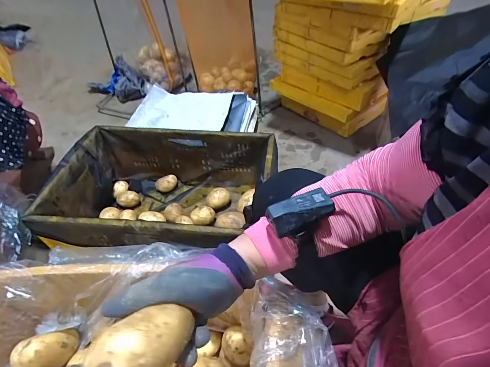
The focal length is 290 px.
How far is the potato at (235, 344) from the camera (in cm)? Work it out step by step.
Edge pixels: (236, 326), (236, 366)
Real span: about 7.3 cm
Apparent span = 366 - 326 = 40 px
Distance = focal length * real span / apparent span = 290 * 7.3 / 40 = 52.9 cm
